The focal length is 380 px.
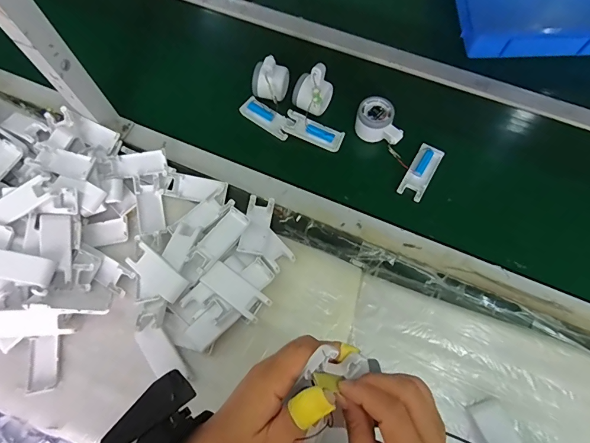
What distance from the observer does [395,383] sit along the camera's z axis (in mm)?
276

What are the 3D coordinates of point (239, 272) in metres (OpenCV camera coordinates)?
(-0.079, 0.072, 0.534)

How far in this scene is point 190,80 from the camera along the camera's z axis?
722mm

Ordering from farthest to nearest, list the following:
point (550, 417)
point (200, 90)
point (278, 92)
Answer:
point (200, 90), point (278, 92), point (550, 417)

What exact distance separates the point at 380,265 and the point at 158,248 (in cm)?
32.8

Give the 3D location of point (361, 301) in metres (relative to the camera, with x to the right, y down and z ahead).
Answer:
(0.096, 0.116, 0.541)

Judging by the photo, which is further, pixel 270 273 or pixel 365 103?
pixel 365 103

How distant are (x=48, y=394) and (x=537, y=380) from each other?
64.3 centimetres

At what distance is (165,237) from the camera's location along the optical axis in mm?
564

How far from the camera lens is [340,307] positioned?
0.53m

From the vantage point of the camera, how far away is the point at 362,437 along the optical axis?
10.77 inches

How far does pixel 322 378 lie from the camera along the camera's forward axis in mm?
286

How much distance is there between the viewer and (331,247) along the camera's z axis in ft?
1.89

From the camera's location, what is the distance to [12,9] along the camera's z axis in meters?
0.44

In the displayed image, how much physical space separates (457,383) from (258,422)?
0.34 meters

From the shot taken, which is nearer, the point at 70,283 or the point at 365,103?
the point at 70,283

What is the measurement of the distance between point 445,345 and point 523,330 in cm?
11.6

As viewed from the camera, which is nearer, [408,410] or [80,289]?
[408,410]

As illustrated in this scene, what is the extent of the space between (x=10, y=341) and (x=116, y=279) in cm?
14.9

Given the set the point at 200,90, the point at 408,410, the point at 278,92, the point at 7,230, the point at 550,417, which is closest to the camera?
the point at 408,410

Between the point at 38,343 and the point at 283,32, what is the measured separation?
691 mm

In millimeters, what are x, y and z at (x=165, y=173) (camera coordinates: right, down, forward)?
(-207, -77, 602)

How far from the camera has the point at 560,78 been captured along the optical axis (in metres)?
0.71
